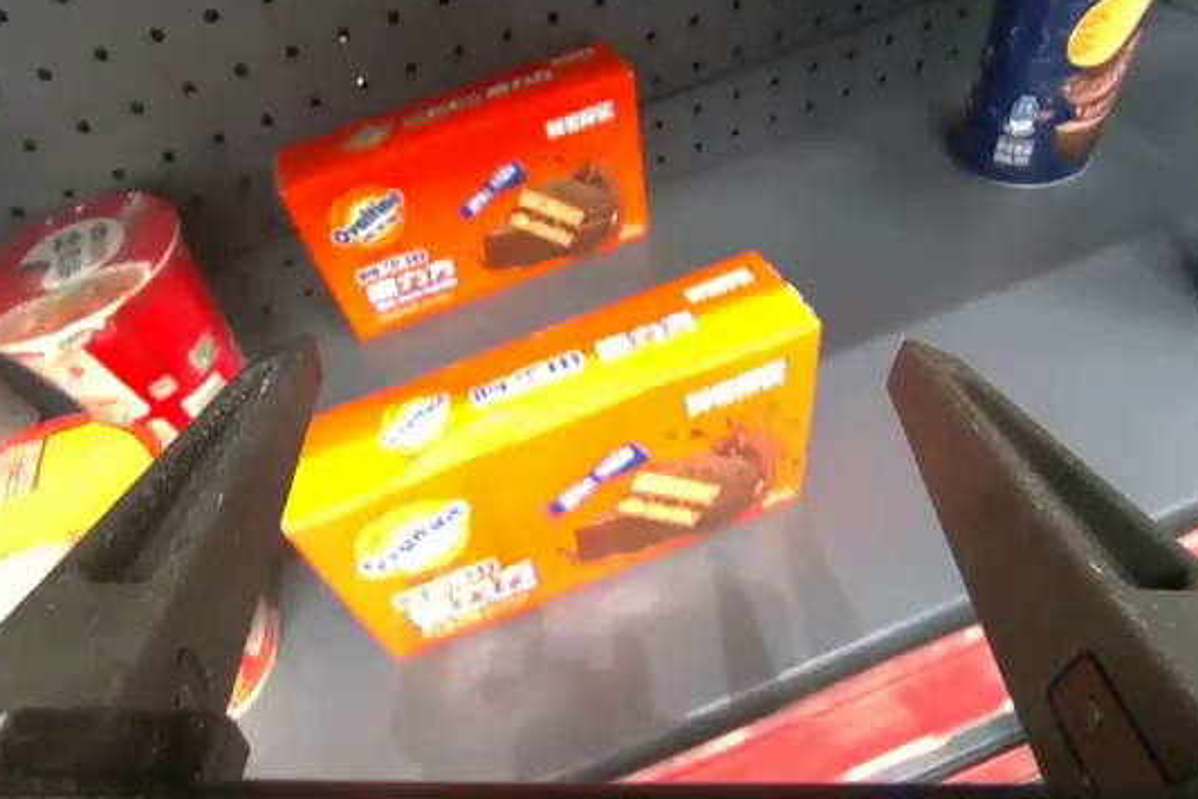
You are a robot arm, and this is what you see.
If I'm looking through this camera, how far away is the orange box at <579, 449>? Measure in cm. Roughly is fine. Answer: Roughly 23 centimetres.
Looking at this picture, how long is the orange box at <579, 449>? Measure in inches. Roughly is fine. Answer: Somewhere around 7 inches.
